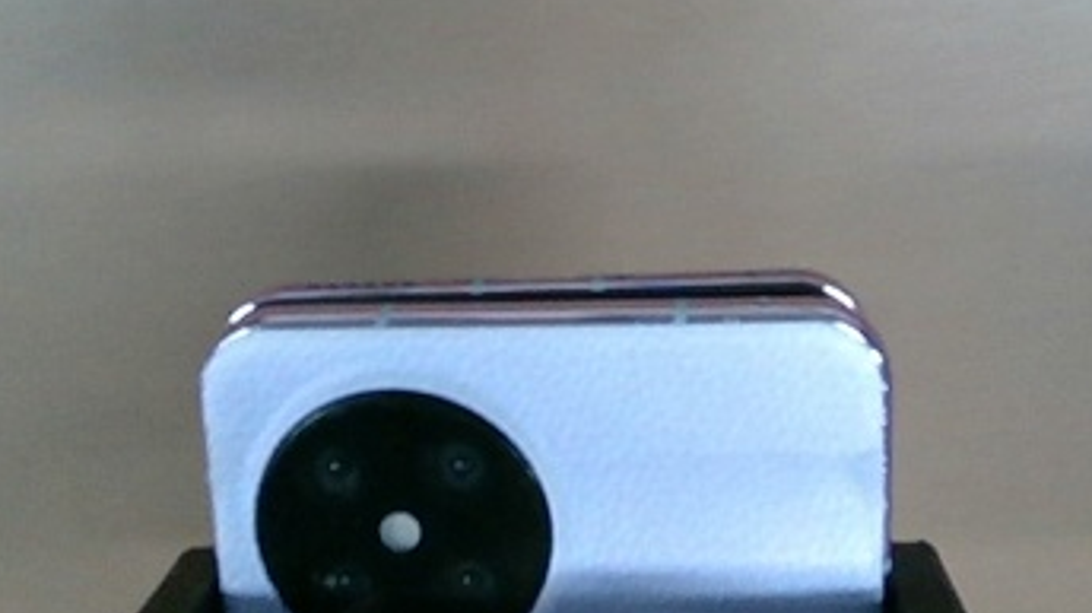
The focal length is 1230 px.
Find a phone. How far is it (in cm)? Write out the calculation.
Location: (553, 532)
Endpoints: (223, 581), (884, 581)
Size in the image = 884 − 223 = 661 px
Actual size ≈ 7.0 cm
Distance = focal length × actual size / size in the image = 1230 × 7.0 / 661 = 13.0 cm
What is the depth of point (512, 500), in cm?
12.6
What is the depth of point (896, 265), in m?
0.280
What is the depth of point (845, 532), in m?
0.127
